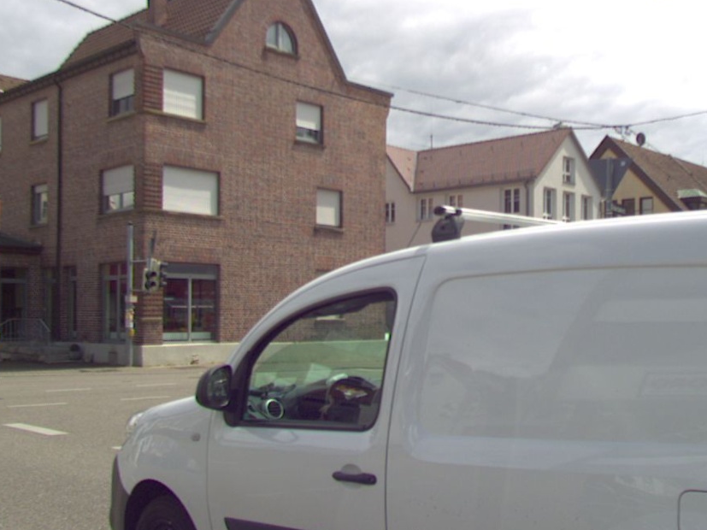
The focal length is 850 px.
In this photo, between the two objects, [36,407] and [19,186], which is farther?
[19,186]

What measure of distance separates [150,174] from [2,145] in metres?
10.3

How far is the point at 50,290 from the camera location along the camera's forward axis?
31.3m

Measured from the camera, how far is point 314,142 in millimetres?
31761

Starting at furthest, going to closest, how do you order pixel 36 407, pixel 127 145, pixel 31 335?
pixel 31 335, pixel 127 145, pixel 36 407

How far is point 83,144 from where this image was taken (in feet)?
95.3

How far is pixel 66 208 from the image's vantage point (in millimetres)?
29767

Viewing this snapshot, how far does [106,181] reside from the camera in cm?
2820

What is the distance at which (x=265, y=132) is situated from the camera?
29570mm

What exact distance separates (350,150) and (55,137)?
33.9 feet

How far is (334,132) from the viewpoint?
31.8 m

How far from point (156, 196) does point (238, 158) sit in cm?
340

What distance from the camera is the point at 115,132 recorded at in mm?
27547

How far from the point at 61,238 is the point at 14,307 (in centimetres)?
414

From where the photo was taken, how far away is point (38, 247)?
1225 inches

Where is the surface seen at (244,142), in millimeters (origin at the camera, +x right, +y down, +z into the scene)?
(-3582, -3937, 28940)

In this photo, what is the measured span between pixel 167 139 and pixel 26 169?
26.5ft

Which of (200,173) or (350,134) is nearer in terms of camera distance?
(200,173)

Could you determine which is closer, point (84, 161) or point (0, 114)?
point (84, 161)

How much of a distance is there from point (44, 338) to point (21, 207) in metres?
4.84

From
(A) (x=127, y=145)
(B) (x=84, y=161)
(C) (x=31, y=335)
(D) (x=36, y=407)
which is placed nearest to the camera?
(D) (x=36, y=407)

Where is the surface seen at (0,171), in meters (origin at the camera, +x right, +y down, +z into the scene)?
(-13.30, -3.42, 33.63)

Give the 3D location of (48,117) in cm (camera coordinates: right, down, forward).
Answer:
(-1059, -499, 3090)
